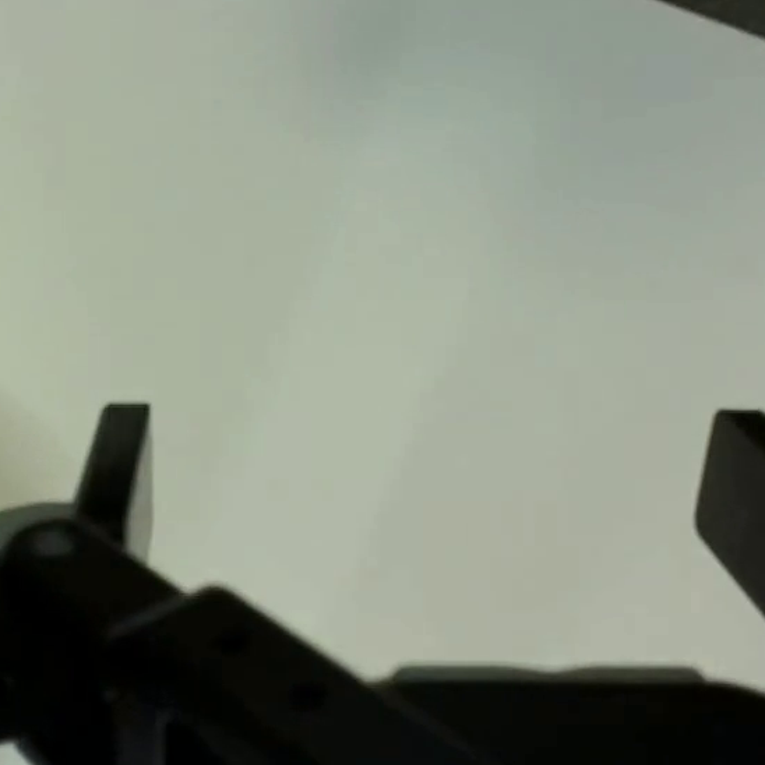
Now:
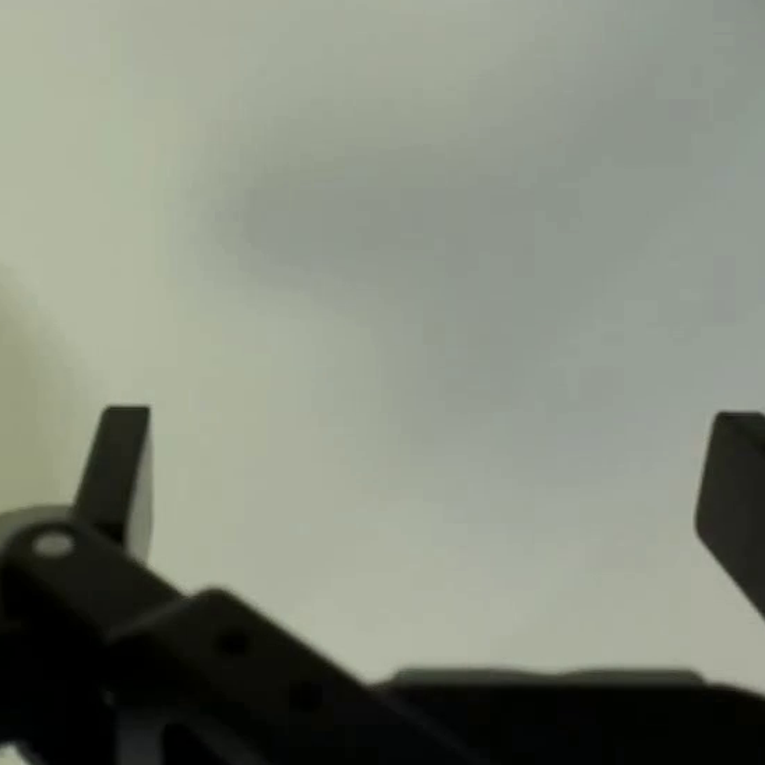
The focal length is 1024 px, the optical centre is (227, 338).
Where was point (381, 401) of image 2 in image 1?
[216, 344]
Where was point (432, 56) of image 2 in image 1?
[148, 84]
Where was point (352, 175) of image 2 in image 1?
[127, 187]
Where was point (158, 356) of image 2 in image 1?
[43, 363]
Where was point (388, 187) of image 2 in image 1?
[156, 187]
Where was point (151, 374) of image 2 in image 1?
[44, 377]
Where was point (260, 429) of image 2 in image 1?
[137, 392]
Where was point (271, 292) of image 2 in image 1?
[104, 290]
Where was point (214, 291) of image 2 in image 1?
[63, 303]
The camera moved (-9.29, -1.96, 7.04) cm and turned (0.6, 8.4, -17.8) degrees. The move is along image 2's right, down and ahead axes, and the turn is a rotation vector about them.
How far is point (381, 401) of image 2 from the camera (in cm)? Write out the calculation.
Same point in image 1: (216, 344)
Lens distortion: small
Corrected for the turn = (216, 344) rotated by (-0.6, -8.4, 17.8) degrees = (64, 328)
Shift in x = 64 - 381 = -317 px
Pixels from centre = 64 - 227 = -163 px
Depth = (focal length * move right - pixels from centre * move ahead) / shift = (1024 * (-9.29) - (-163) * 7.04) / (-317) = (-9512.96 - (-1147.52)) / (-317) = -8365.44 / (-317) = 26.4 cm
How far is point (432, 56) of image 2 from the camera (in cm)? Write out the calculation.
Same point in image 1: (148, 84)
Lens distortion: small
Corrected for the turn = (148, 84) rotated by (-0.6, -8.4, 17.8) degrees = (79, 56)
Shift in x = 79 - 432 = -353 px
Pixels from centre = 79 - 227 = -148 px
Depth = (focal length * move right - pixels from centre * move ahead) / shift = (1024 * (-9.29) - (-148) * 7.04) / (-353) = (-9512.96 - (-1041.92)) / (-353) = -8471.04 / (-353) = 24.0 cm
